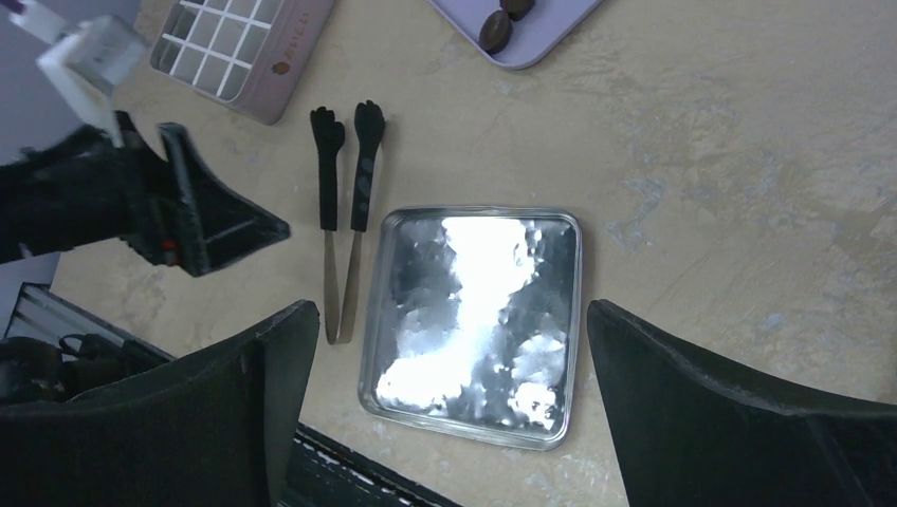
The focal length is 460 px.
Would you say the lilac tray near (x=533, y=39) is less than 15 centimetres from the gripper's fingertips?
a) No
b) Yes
a)

